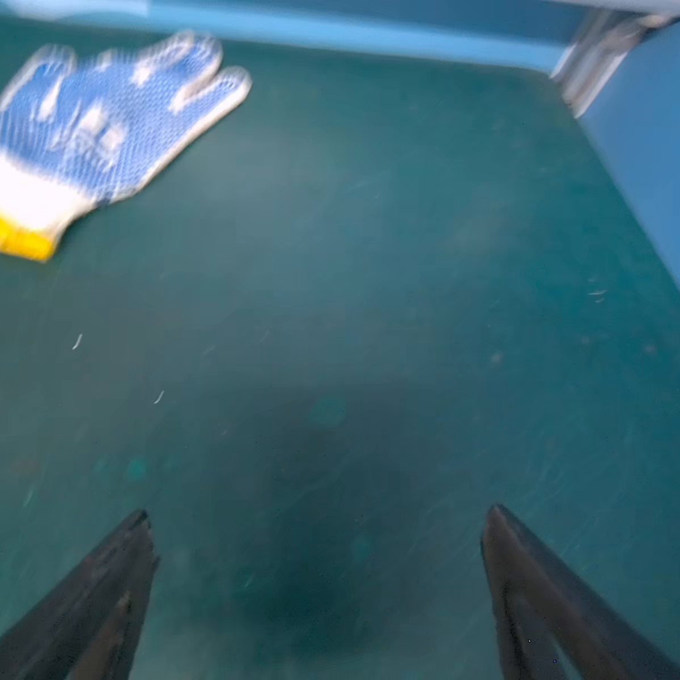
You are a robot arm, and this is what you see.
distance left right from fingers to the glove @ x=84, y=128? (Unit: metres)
The TCP must translate sideways to align with the glove @ x=84, y=128, by 0.147 m to the left.
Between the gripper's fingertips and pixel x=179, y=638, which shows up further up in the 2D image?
In the 2D image, the gripper's fingertips appear further up.
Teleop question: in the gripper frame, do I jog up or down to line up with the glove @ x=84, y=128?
For pointing at the glove @ x=84, y=128, the required vertical shift in the tool frame is up.
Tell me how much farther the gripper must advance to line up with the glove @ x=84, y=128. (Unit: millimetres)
Ignoring sideways offset, the glove @ x=84, y=128 is ahead of the fingertips along the tool axis by 207 mm.
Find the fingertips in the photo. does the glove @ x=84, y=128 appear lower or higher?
In the photo, the glove @ x=84, y=128 appears higher than the fingertips.
